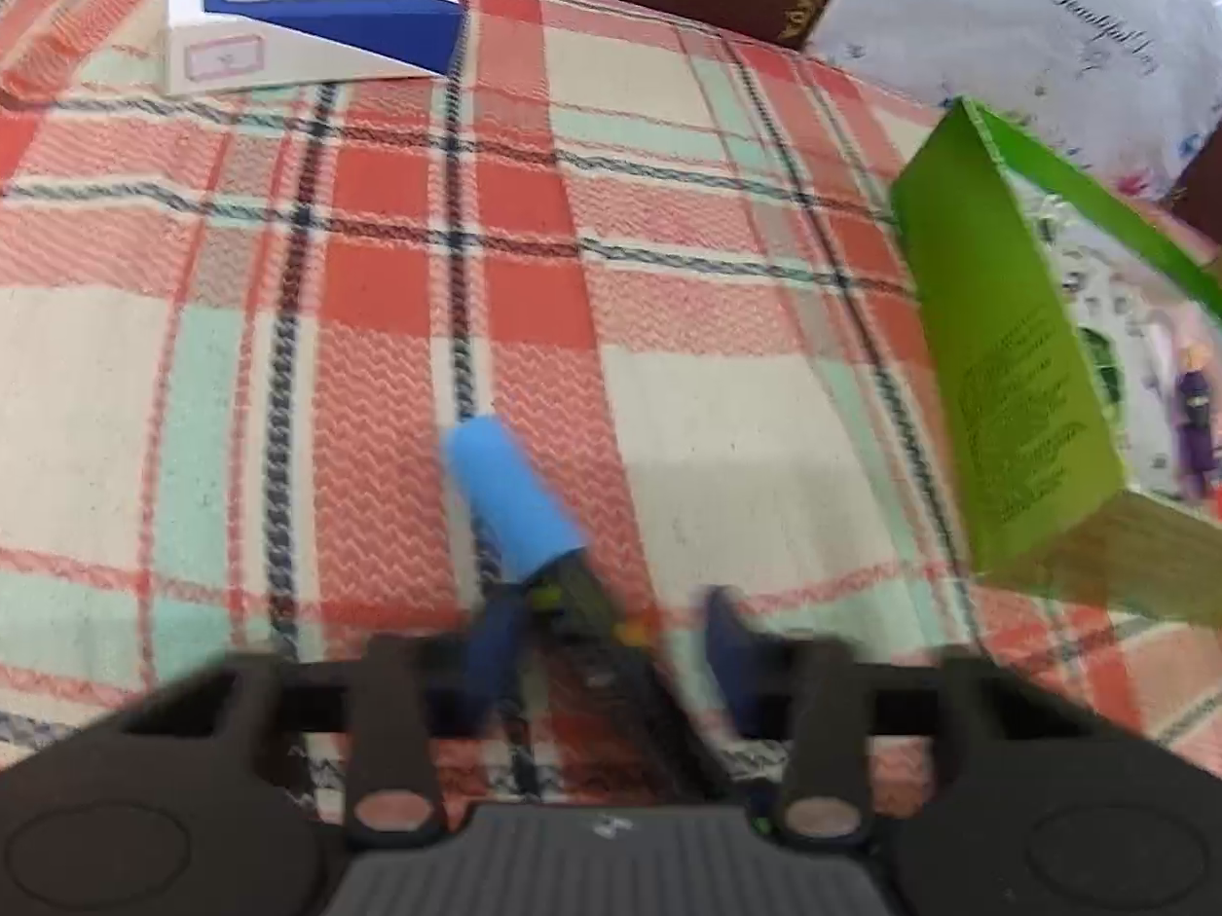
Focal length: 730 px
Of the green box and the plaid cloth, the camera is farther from the green box.
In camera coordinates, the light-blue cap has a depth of 15.3 centimeters.
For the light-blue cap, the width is 1.8 centimeters.
